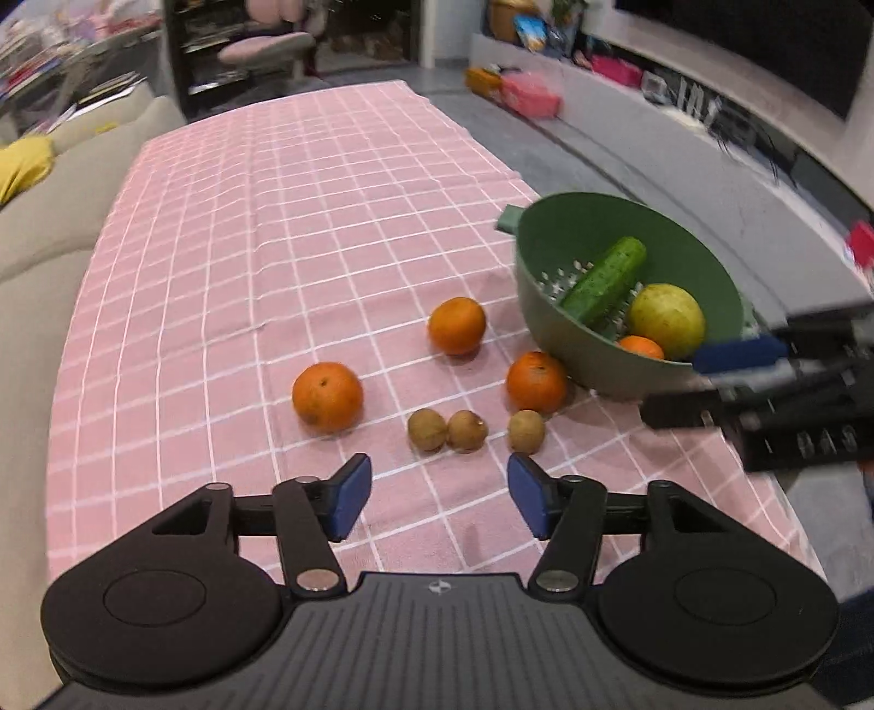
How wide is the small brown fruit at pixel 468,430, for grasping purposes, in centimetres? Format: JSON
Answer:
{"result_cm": 2.6}
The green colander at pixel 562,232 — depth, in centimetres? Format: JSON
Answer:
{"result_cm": 34.4}
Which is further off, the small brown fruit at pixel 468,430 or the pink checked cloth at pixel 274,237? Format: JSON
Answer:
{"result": "pink checked cloth"}
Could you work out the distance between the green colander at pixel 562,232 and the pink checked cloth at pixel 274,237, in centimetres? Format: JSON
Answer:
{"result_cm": 29.1}
